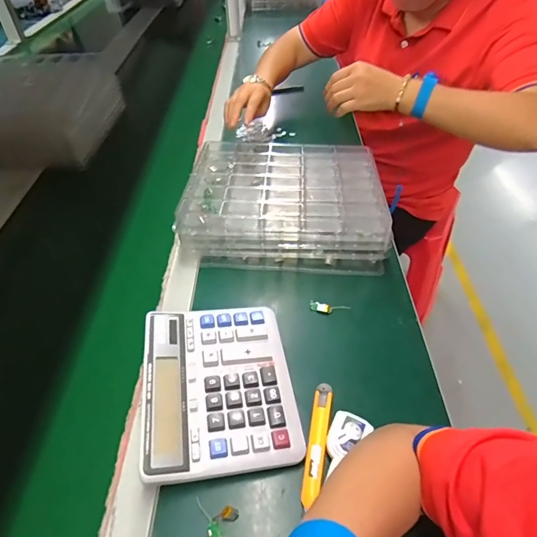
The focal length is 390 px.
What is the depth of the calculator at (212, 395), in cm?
42.8
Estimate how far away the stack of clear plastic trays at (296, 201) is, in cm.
62.9
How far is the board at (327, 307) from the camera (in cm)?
52.3
